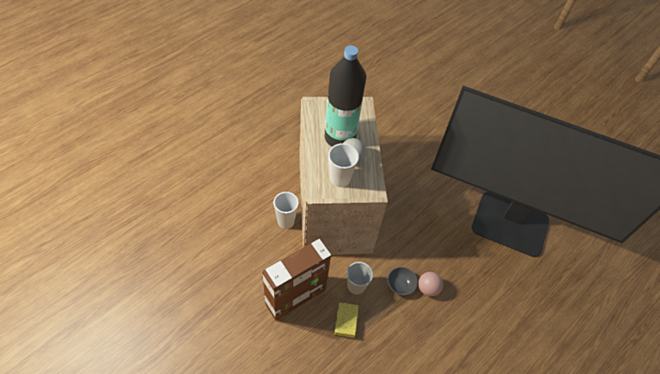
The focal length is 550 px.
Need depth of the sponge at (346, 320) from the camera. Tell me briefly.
1.48 metres, roughly.
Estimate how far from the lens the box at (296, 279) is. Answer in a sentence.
I'd estimate 1.35 metres.
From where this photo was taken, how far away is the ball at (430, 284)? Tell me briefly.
1.52 metres, roughly.
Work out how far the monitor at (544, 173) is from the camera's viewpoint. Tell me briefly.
Estimated at 1.48 metres.
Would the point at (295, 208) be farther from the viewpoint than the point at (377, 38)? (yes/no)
no
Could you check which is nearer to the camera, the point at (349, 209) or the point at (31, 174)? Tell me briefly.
the point at (349, 209)
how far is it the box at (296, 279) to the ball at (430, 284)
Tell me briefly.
Roughly 0.40 metres in a straight line.
